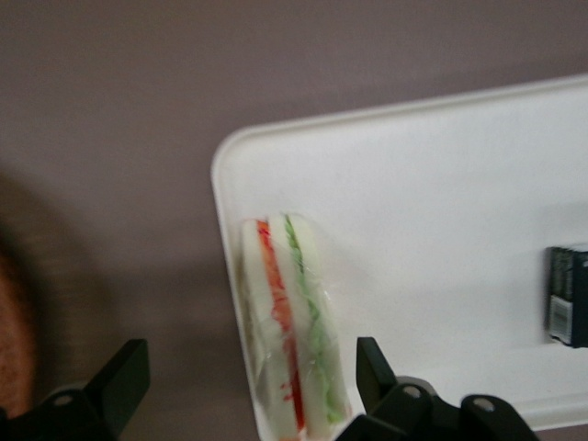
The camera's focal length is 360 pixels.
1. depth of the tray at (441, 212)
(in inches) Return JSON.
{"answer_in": 11}
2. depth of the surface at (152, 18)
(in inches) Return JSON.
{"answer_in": 10}
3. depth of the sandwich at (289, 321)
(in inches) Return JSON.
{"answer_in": 9}
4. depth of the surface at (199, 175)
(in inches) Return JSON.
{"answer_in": 11}
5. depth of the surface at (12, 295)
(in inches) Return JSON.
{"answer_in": 9}
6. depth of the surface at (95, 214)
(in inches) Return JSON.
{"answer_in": 11}
